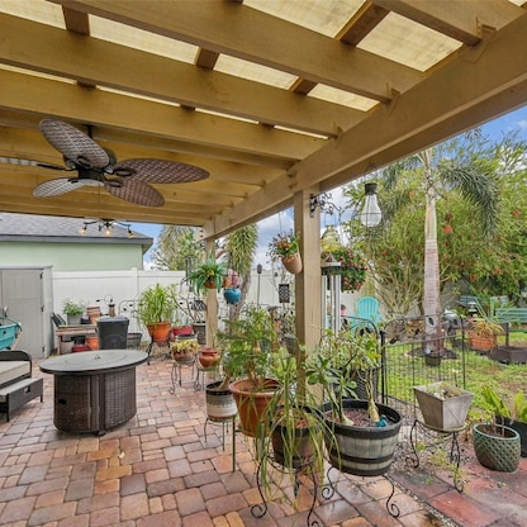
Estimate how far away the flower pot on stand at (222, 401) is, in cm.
261.5
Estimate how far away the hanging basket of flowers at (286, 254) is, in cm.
273.6
